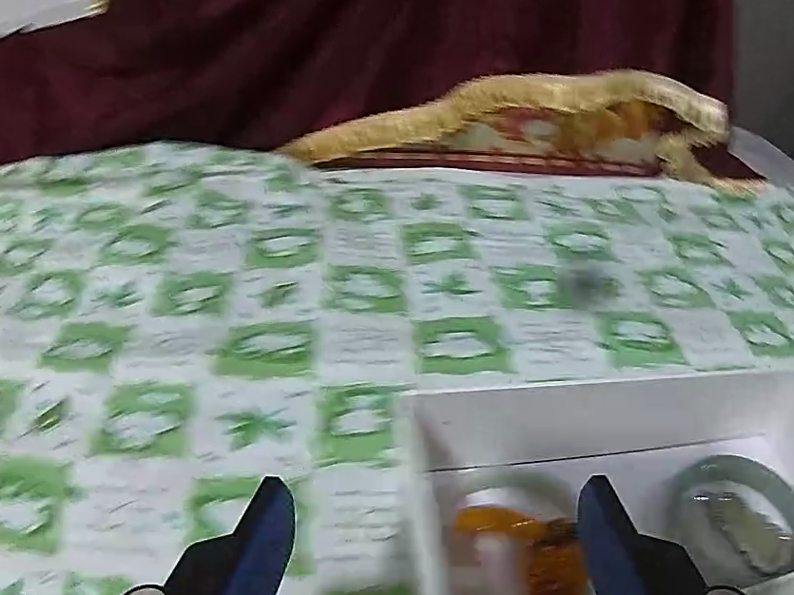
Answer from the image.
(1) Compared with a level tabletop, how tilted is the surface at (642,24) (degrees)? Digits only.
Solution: 87
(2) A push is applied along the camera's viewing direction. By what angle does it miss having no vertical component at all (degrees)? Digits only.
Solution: 36
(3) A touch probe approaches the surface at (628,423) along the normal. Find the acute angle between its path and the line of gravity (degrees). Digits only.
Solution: 86
